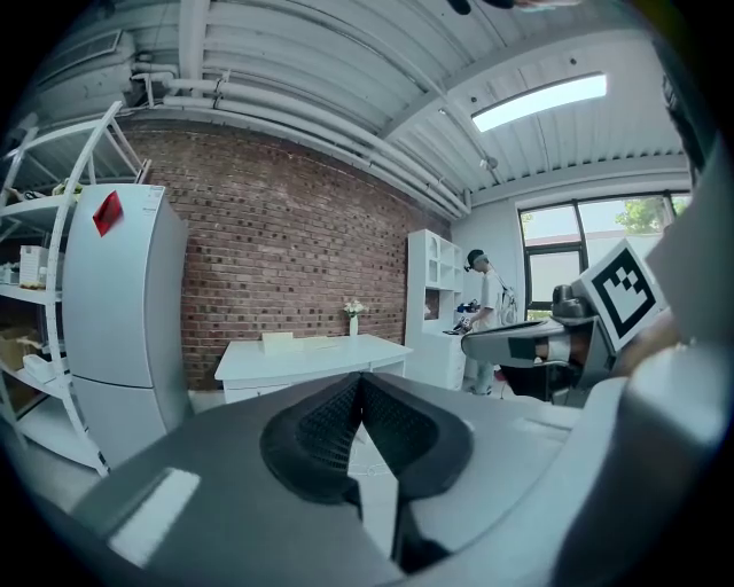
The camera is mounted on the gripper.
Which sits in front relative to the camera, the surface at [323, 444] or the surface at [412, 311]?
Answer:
The surface at [323, 444] is closer to the camera.
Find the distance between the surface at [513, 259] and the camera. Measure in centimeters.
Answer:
213 cm from the camera.
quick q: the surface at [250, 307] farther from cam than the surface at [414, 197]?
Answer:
no
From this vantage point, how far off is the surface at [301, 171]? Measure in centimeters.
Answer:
The camera is 134 cm from the surface at [301, 171].
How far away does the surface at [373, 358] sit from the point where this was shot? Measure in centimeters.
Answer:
Looks like 105 cm.
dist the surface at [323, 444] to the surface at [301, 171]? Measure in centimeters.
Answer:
I'd say 182 cm.
